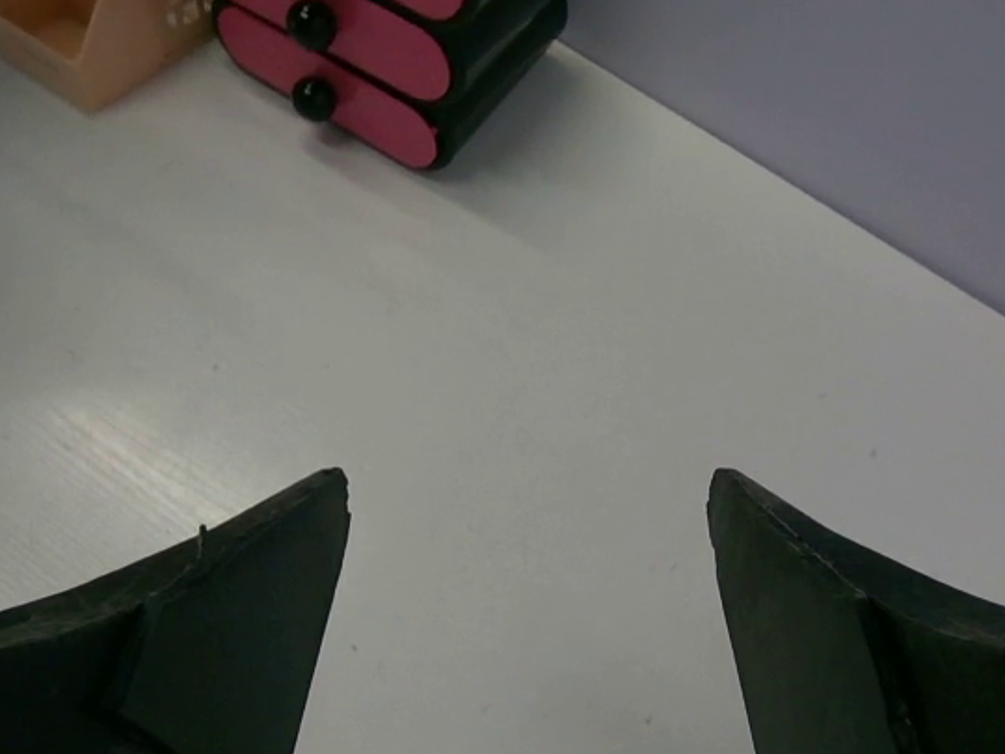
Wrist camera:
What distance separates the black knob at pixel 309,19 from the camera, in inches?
About 17.2 inches from the camera.
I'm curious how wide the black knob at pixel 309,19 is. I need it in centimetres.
Maybe 2.9 centimetres.
